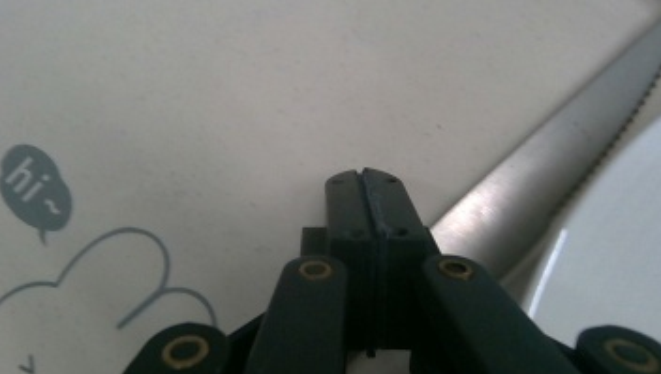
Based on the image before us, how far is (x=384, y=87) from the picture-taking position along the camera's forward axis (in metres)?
0.12

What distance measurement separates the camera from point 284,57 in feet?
0.40

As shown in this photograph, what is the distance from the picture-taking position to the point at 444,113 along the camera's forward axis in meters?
0.12

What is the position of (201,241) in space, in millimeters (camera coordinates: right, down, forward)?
(-35, 15, 112)

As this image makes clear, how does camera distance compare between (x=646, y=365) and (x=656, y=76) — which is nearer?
(x=646, y=365)

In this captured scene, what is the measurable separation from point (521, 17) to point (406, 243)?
87 millimetres

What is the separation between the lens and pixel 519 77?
11.7cm

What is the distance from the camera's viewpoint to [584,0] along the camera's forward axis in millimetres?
121

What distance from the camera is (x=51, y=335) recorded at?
0.358 feet

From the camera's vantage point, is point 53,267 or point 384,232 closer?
point 384,232

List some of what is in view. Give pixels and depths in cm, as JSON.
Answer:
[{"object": "knife", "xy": [573, 132], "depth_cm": 11.2}]

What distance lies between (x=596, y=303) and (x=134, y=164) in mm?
118

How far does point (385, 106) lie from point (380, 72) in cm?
1.1

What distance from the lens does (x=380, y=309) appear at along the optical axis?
77 millimetres

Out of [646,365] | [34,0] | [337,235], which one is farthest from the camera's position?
[34,0]

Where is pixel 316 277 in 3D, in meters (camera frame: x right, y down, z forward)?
(-0.002, 0.015, 0.068)

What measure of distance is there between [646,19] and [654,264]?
0.264 feet

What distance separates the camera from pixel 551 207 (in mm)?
109
